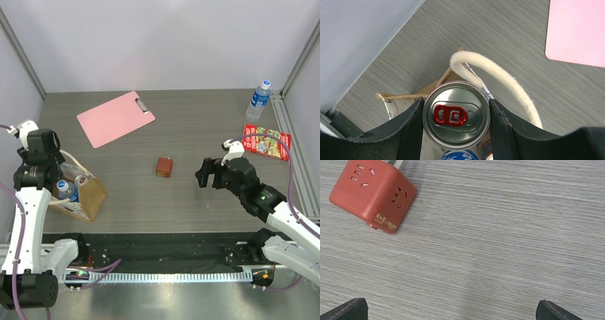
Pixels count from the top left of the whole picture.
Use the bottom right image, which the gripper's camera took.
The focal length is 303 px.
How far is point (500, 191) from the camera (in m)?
0.301
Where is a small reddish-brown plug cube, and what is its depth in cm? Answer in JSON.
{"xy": [373, 191], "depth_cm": 27.5}
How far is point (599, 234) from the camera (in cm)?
26.9
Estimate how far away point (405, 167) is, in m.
0.337
